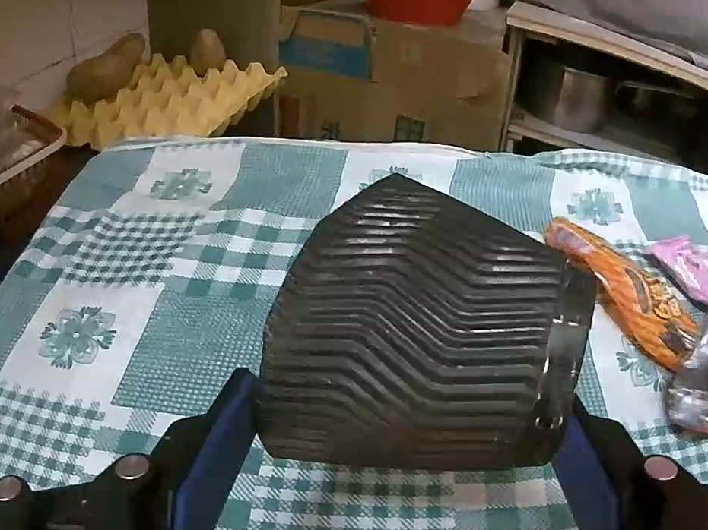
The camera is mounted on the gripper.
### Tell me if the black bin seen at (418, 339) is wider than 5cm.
Yes.

